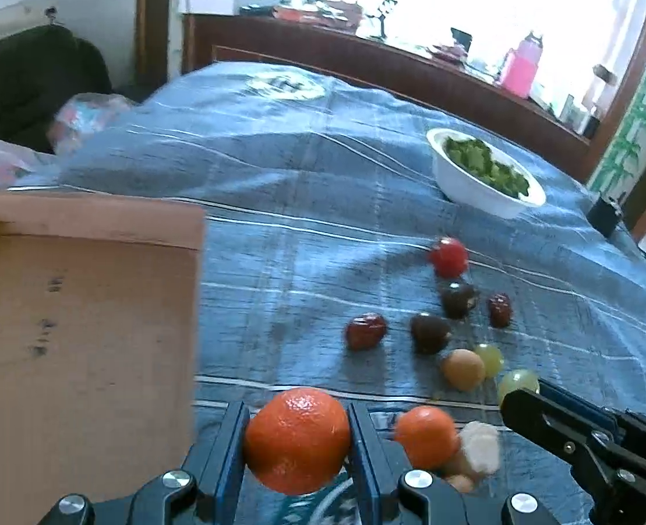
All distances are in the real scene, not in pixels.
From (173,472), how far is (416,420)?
0.13m

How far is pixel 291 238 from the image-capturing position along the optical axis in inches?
11.09

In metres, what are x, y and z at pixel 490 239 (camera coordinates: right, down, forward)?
(0.174, -0.028, 0.346)

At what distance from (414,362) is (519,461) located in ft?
0.33

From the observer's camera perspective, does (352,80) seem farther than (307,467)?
Yes

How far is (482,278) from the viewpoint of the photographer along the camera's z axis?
300 millimetres

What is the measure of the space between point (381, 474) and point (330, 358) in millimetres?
134

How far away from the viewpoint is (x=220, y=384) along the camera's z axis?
0.18 m

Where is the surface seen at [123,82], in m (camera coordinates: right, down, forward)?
(-0.789, -0.781, 1.185)

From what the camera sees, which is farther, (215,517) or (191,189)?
(191,189)

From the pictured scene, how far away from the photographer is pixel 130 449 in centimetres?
13.9

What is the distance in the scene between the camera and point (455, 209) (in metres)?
0.35

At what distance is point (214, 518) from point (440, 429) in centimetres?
13.5

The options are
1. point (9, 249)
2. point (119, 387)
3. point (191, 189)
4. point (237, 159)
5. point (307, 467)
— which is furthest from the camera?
point (237, 159)

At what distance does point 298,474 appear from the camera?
0.296 feet

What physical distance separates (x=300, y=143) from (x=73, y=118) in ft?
2.35

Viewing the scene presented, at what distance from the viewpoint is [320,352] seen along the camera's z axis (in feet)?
0.70

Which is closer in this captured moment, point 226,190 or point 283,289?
point 283,289

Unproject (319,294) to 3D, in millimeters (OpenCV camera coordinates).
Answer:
(-2, 22, 243)

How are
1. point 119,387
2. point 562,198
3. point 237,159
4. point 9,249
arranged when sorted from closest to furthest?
1. point 119,387
2. point 9,249
3. point 237,159
4. point 562,198

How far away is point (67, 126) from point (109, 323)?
82.0 cm

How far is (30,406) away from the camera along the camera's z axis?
0.13m

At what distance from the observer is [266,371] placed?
19.4 centimetres
